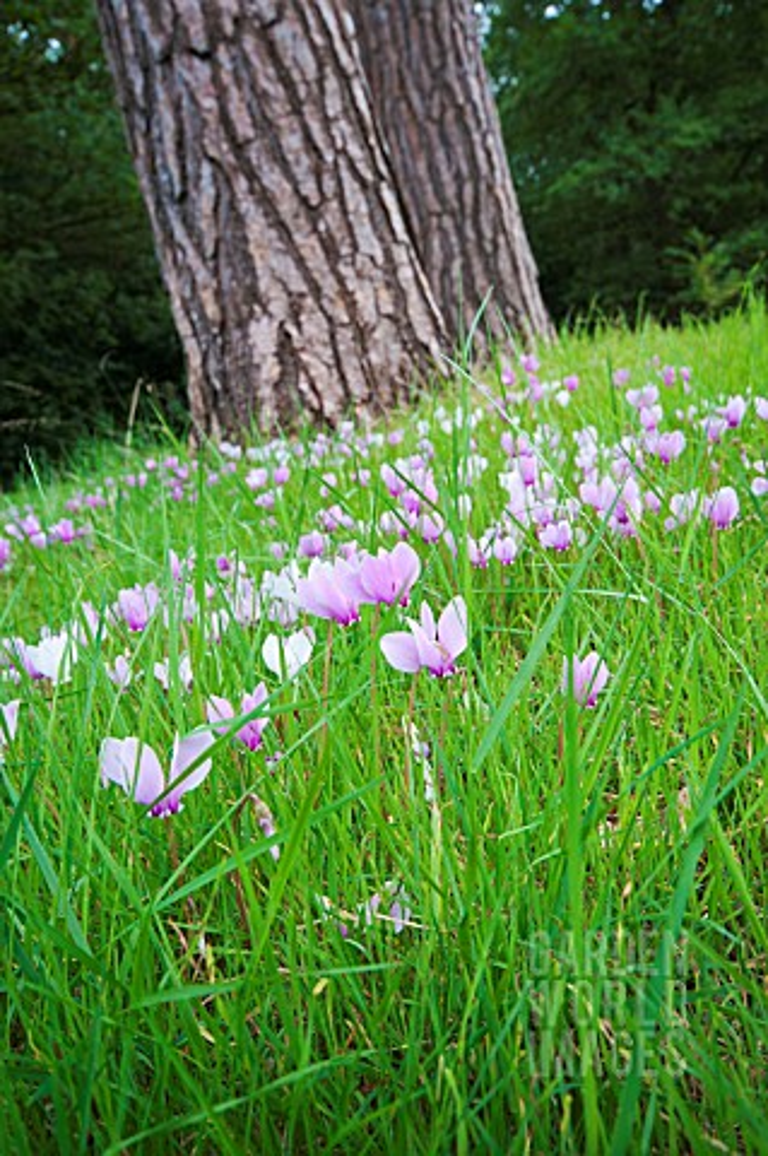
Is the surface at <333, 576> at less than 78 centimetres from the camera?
Yes
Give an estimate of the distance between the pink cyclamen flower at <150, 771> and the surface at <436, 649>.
9.9 centimetres
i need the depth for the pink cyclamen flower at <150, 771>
44.1 centimetres
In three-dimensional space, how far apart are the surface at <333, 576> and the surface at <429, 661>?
5.3 centimetres
